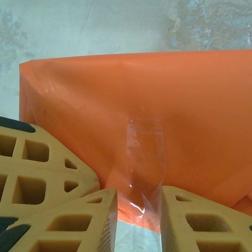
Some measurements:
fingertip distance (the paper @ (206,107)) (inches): 1.7
